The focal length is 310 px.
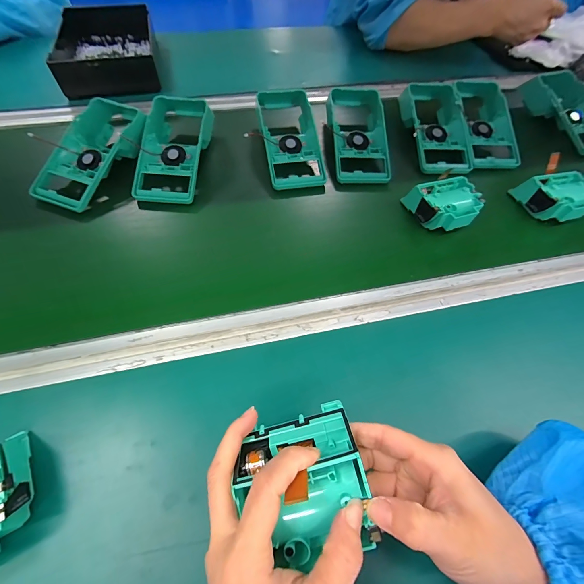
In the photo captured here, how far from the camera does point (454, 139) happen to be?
49.9 cm

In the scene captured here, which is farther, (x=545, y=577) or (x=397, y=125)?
(x=397, y=125)

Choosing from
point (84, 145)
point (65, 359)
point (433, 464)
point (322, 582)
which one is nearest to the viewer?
point (322, 582)

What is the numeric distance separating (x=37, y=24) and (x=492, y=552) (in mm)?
1088

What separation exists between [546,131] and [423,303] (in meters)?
0.514

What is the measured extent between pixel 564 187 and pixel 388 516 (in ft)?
1.593

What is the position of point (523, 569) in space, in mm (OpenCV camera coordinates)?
(120, 144, 159)

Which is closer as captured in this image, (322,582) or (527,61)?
(322,582)

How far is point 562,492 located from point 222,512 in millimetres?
204

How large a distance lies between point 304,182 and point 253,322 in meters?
0.231

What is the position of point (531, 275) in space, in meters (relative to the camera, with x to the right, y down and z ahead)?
(0.292, -0.020, 0.376)

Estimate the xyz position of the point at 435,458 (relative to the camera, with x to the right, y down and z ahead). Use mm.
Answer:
(85, 99, 182)

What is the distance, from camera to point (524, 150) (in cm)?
59.6

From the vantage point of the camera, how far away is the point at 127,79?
57.4 cm

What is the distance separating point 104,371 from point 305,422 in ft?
0.669

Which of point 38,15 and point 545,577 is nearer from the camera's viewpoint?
point 545,577

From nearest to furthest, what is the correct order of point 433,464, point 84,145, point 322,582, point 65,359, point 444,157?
point 322,582 → point 433,464 → point 65,359 → point 84,145 → point 444,157

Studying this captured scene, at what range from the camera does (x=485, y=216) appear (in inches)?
16.60

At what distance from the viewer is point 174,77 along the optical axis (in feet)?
1.933

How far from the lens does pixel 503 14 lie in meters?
0.604

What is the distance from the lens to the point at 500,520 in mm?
167

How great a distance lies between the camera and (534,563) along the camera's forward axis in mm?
162

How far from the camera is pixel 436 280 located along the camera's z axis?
1.201ft
